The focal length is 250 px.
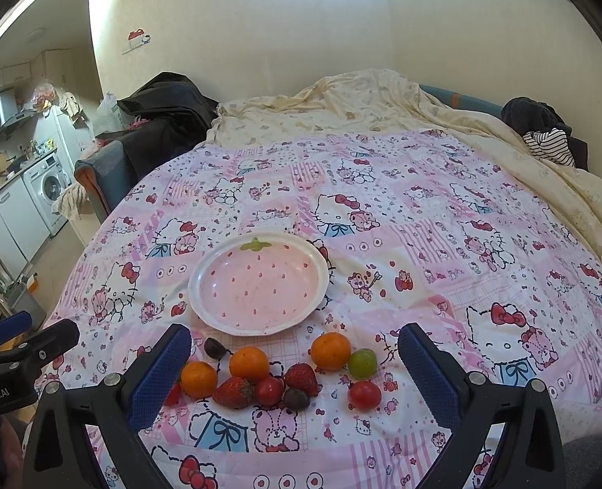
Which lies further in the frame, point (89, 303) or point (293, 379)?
point (89, 303)

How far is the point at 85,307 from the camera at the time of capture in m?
0.314

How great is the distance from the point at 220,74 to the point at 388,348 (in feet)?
5.519

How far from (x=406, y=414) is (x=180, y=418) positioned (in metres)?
0.224

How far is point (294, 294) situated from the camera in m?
0.348

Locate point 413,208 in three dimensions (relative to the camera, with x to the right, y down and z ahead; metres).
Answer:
(0.216, -0.069, 0.446)

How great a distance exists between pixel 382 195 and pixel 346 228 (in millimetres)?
139

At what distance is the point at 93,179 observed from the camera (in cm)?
45.0

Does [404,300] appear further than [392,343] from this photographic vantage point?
Yes

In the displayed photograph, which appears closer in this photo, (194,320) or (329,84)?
(194,320)

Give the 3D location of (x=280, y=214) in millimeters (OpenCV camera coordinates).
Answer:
(-41, -58, 492)

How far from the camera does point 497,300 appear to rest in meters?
0.262

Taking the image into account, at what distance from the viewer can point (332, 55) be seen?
1.292 metres

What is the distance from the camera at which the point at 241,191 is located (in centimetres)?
57.6

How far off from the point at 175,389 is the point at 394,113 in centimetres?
134.8

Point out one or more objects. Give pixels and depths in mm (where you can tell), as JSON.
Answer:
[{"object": "crumpled cream blanket", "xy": [366, 101], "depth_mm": 1224}, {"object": "pink patchwork cartoon-cat quilt", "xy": [427, 236], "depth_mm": 376}, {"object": "plain cream wall", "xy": [304, 31]}]

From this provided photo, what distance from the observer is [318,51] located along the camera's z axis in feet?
4.166

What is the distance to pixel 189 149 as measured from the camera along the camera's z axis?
1072mm
